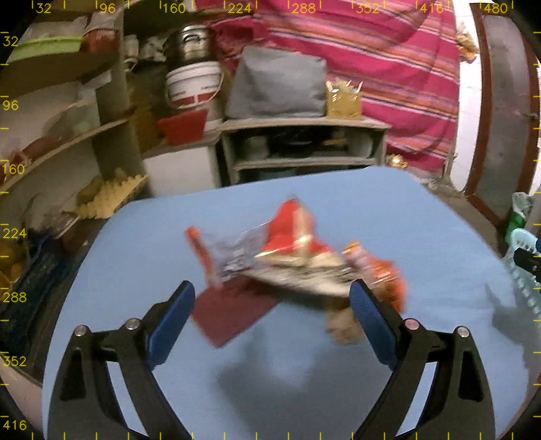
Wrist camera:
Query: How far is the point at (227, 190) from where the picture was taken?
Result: 398 mm.
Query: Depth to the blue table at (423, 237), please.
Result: 259 mm.
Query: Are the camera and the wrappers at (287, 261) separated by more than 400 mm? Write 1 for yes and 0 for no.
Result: 0
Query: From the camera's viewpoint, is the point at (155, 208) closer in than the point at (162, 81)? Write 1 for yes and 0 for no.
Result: 1
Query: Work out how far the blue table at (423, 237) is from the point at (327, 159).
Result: 739 mm.
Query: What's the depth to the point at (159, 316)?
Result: 73 mm.
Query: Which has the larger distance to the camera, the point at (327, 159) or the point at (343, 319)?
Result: The point at (327, 159).
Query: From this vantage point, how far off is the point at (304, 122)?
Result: 790 mm.
